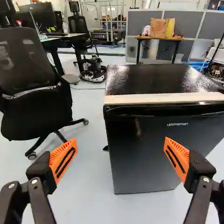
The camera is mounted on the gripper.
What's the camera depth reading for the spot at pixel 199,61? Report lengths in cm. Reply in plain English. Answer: Relative to the camera, the spot at pixel 199,61 sits at a depth of 269.8cm.
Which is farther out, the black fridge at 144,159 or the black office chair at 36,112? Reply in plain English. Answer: When the black fridge at 144,159 and the black office chair at 36,112 are compared by camera distance, the farther is the black office chair.
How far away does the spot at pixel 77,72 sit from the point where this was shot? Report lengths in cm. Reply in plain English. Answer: The spot at pixel 77,72 appears at a camera distance of 295.9cm.
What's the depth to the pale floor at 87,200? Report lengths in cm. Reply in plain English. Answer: From the lens, the pale floor at 87,200 is about 79.4cm away.
